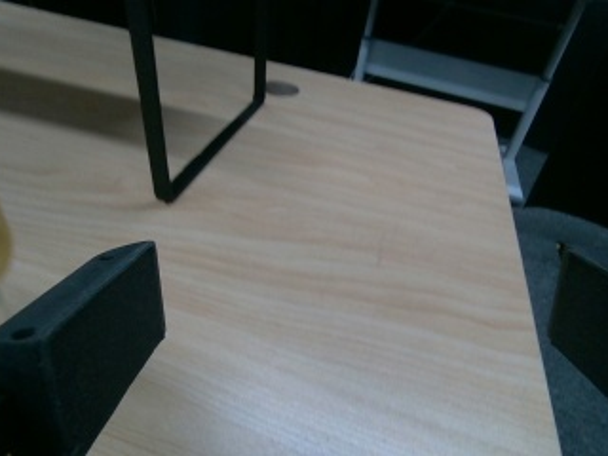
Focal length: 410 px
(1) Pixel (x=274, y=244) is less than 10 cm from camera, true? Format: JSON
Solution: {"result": false}
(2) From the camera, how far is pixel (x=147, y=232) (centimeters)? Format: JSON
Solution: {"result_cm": 32.6}
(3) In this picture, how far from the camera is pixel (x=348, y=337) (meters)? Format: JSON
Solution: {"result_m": 0.278}
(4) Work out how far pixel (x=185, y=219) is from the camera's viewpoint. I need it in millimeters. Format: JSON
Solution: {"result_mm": 343}
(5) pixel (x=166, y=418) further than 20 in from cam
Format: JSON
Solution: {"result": false}
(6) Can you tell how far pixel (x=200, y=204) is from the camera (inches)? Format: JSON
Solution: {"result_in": 14.2}
